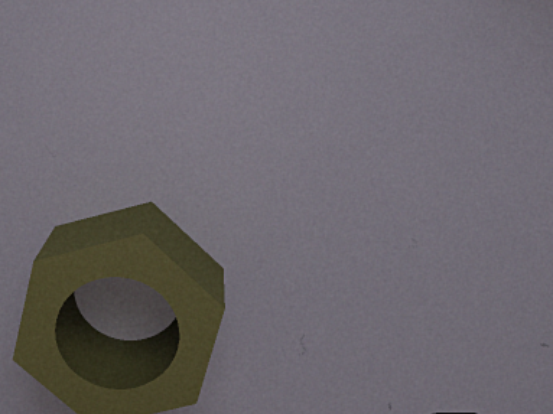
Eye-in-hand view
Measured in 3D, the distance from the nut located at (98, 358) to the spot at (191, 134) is 5.2 cm.
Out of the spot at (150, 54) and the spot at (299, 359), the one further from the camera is the spot at (299, 359).
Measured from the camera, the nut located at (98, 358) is 15.4 cm away.
